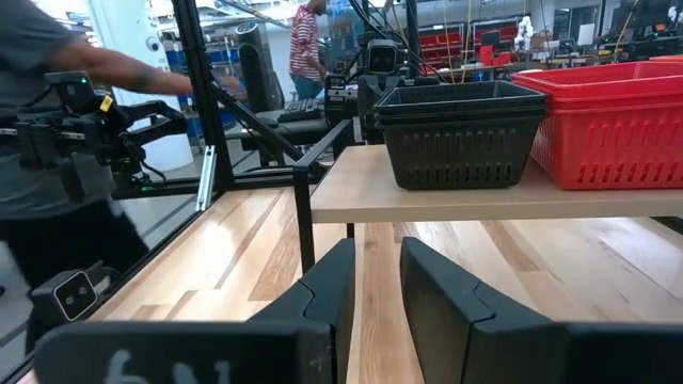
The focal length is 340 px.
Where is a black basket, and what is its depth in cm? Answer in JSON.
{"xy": [454, 155], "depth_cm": 24.7}
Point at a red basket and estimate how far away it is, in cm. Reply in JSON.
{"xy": [608, 148], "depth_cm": 22.3}
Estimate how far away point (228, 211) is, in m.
0.688
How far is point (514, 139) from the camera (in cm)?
23.3
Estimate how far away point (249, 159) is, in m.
0.996
